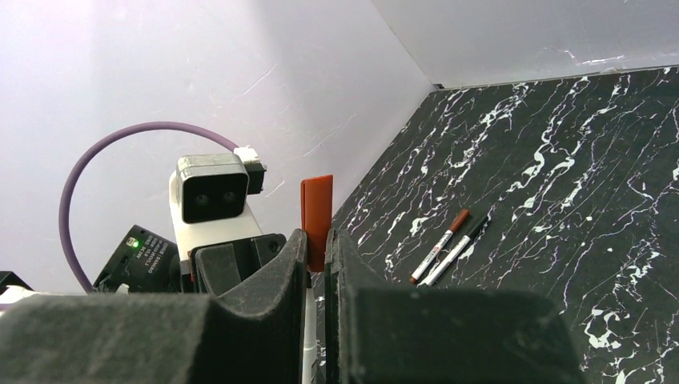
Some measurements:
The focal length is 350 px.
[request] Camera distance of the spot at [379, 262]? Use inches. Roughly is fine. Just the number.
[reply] 24
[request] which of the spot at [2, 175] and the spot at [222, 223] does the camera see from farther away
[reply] spot at [2, 175]
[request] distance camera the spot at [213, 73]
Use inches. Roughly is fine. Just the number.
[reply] 27
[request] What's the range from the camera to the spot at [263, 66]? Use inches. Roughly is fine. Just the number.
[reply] 29
